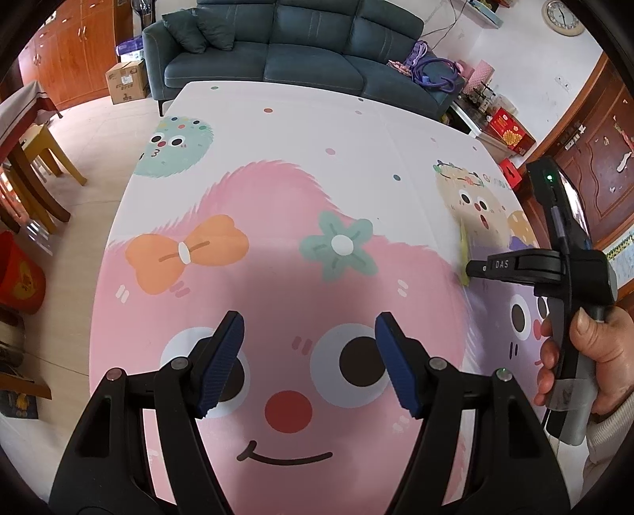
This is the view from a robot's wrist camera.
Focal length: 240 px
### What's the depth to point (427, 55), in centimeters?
123.1 centimeters.

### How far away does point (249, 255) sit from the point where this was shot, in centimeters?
17.8 centimeters.

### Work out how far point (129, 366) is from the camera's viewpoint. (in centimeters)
11.7 centimeters.

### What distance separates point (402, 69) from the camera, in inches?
51.2 inches.

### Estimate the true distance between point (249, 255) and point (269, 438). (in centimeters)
13.2 centimeters.

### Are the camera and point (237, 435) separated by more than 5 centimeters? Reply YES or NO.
YES.

